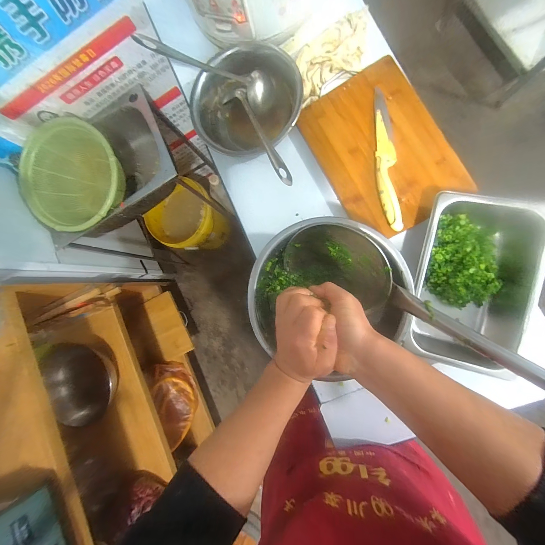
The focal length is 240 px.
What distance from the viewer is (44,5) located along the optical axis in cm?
49.6

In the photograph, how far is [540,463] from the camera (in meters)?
0.19

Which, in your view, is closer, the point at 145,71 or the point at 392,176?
the point at 392,176

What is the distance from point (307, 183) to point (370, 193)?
0.397ft

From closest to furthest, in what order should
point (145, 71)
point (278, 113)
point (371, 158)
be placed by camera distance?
point (371, 158)
point (278, 113)
point (145, 71)

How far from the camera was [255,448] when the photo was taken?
0.909ft

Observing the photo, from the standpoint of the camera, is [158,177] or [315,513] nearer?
[315,513]

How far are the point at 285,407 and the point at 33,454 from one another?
2.257ft

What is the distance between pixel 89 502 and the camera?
31.59 inches

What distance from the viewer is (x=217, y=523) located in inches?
10.65

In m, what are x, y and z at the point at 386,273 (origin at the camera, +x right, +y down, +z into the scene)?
(0.164, 0.002, 0.339)

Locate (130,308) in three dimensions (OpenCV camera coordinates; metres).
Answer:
(-0.760, 0.193, 1.264)

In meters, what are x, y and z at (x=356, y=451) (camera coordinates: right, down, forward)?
(0.140, 0.298, 0.396)

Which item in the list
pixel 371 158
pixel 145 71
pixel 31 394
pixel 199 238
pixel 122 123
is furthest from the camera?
pixel 199 238

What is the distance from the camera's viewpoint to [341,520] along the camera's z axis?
9.81 inches

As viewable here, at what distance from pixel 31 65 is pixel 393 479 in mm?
1116

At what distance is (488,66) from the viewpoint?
116.7cm

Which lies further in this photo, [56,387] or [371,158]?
[56,387]

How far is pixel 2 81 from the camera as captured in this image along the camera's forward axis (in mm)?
585

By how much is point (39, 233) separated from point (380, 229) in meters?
1.12

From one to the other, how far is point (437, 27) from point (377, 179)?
1530 millimetres

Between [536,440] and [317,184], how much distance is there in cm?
43.8

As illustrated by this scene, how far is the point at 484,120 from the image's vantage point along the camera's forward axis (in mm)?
1183
